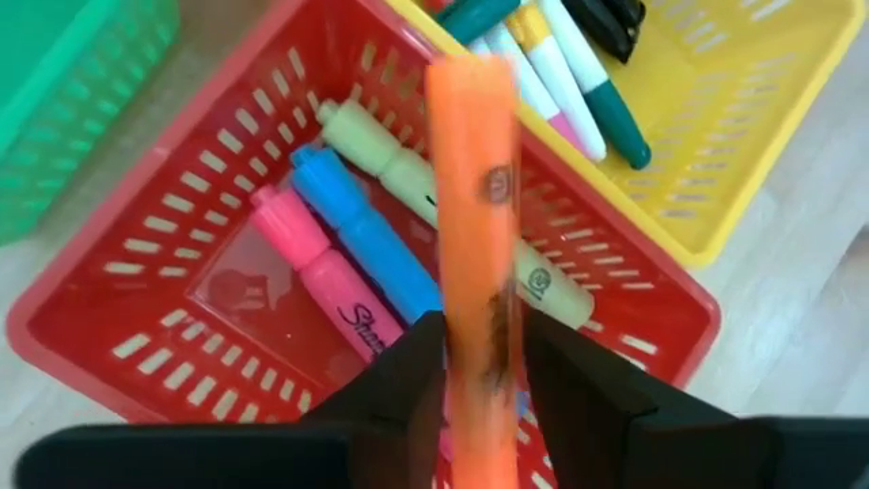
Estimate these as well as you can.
(1) the orange marker located at column 473, row 190 relative to the jaws, all three axes please
Solution: 0.4 centimetres left, 3.8 centimetres up, 1.9 centimetres back
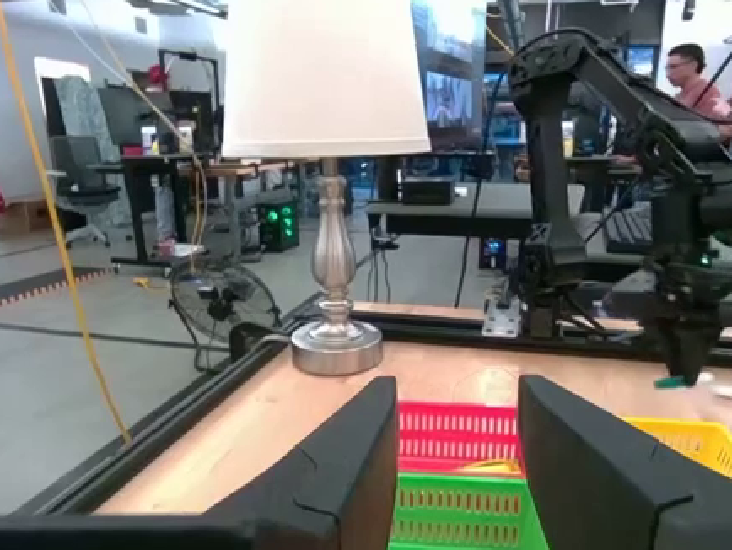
(2) the green basket located at column 466, row 539 relative to the jaws, all three axes please
Solution: 3.8 centimetres right, 25.4 centimetres down, 22.7 centimetres forward
